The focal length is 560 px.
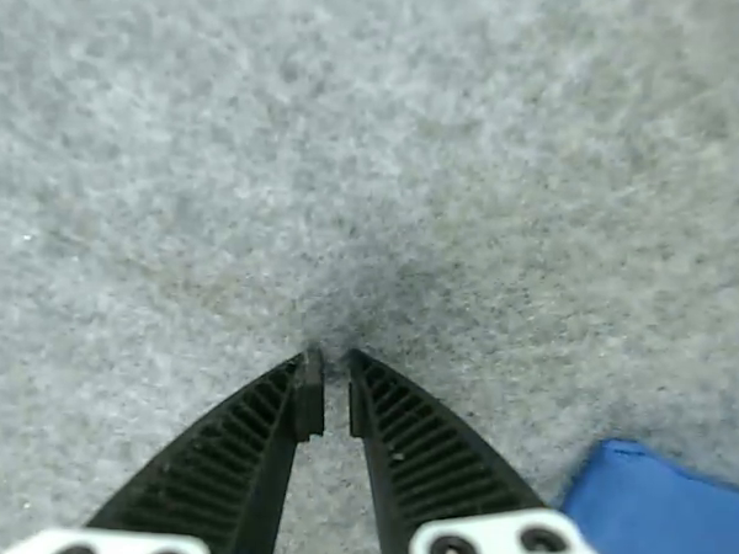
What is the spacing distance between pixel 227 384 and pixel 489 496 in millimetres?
63

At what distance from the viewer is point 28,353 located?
0.117 meters

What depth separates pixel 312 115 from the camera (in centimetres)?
9.7

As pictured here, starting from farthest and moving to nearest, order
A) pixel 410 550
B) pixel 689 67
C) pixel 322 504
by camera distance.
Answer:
pixel 322 504 > pixel 689 67 > pixel 410 550

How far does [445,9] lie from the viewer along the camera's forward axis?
9.0 cm

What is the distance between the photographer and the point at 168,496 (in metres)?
0.083

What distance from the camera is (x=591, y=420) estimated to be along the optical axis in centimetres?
12.9

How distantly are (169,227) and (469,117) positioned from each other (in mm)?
59

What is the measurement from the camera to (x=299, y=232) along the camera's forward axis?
0.106 meters

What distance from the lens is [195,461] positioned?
90 mm

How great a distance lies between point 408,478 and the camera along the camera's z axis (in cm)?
8.8

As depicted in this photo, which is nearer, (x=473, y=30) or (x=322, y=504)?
(x=473, y=30)

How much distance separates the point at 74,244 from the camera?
106mm

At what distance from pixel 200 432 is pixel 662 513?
11.1 centimetres

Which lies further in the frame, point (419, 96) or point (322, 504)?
point (322, 504)

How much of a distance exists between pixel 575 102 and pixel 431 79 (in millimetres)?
25

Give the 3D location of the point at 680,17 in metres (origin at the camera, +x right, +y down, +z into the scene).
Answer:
(0.050, -0.041, 0.092)

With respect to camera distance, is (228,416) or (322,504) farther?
(322,504)

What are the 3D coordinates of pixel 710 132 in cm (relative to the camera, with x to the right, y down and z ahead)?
(5.9, -2.5, 10.0)

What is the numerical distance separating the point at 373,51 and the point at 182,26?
3.1 centimetres

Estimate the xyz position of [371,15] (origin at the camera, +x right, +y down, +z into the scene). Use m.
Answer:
(0.000, -0.042, 0.090)

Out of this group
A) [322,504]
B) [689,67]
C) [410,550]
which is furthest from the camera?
[322,504]

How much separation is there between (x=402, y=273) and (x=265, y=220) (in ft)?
0.094
